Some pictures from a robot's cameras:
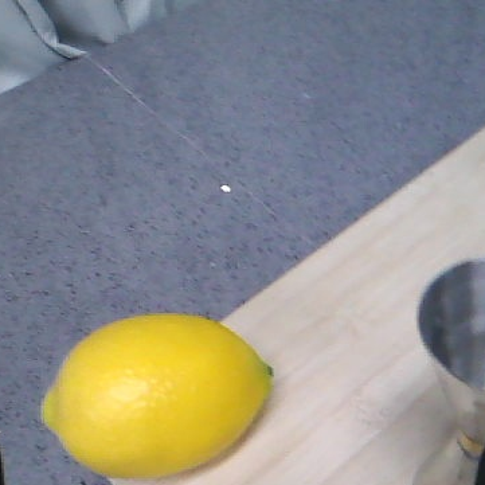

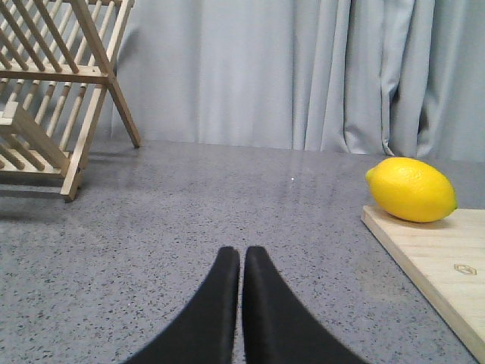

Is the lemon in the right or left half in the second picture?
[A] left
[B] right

[B] right

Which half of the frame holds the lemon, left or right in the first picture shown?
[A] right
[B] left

[B] left

